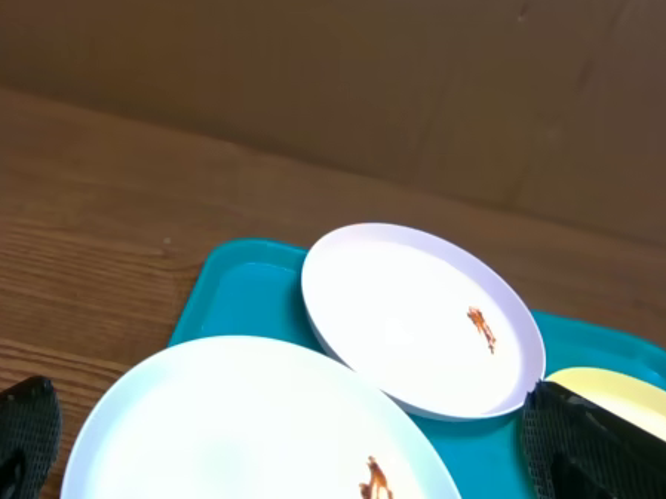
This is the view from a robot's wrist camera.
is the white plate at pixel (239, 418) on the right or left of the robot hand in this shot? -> left
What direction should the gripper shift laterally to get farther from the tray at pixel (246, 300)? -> right
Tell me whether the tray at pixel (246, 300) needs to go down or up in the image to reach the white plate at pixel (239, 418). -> down
